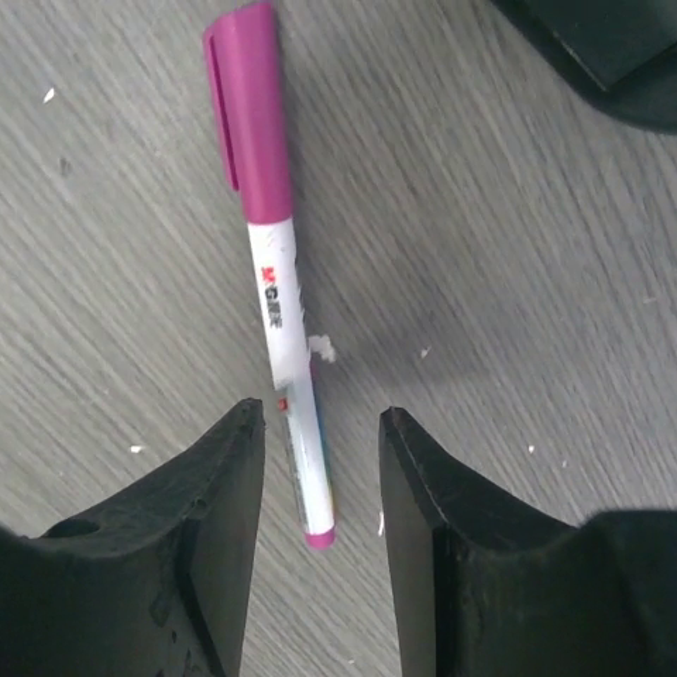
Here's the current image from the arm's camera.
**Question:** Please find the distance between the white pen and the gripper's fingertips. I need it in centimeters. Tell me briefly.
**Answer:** approx 8.5 cm

